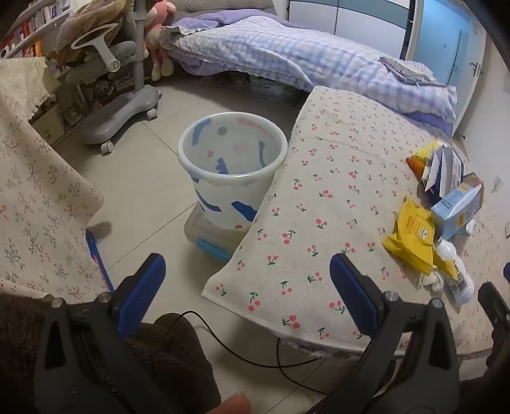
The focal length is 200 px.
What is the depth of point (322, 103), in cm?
40.5
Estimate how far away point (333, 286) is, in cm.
16.6
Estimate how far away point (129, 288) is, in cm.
6.8
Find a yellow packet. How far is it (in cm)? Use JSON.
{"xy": [411, 242], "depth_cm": 17.0}
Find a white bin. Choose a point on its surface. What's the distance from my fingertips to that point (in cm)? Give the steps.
Where the fingertips would meet: at (247, 252), depth: about 13.1 cm
White bin: at (232, 154), depth: about 45.2 cm
Forward = object depth - fingertip depth = 45.2 - 13.1 = 32.1 cm
Right of the fingertips: about -3.4 cm
Down from the fingertips: about -14.3 cm
Total distance = sqrt(forward^2 + right^2 + down^2) = sqrt(32.1^2 + (-3.4)^2 + (-14.3)^2) = 35.3 cm
